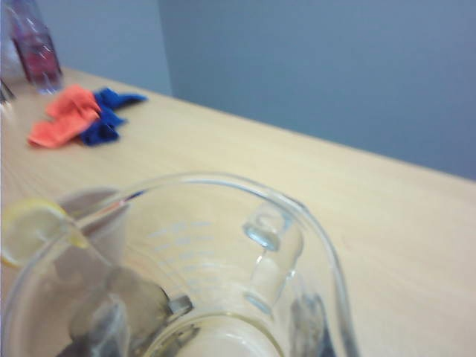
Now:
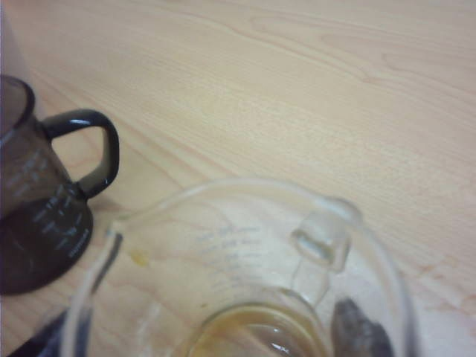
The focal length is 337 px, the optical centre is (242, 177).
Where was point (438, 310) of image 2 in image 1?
out of view
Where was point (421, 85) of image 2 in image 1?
[365, 263]
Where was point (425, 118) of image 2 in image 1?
[365, 289]
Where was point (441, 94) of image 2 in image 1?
[377, 271]
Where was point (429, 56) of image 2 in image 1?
[373, 239]
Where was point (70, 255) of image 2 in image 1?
out of view
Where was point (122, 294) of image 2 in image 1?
out of view
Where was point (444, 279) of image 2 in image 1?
out of view
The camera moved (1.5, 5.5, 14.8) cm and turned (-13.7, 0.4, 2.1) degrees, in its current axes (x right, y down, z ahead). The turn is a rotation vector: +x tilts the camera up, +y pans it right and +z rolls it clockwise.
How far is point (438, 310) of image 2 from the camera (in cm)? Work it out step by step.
Same point in image 1: out of view, so can't triangulate
Depth ~ 11.8 cm
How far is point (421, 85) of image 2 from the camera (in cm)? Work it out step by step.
Same point in image 1: (365, 263)
Lens distortion: small
With the camera's turn undone = (365, 263) rotated by (13.7, -0.4, -2.1) degrees = (360, 176)
Shift in y = 176 - 85 = 91 px
Pixels from centre = 176 - 177 = -1 px
Depth = (focal length * move down - pixels from centre * move ahead) / shift = (337 * 5.5 - (-1) * 14.8) / 91 = (1853.5 - (-14.8)) / 91 = 1868.3 / 91 = 20.5 cm
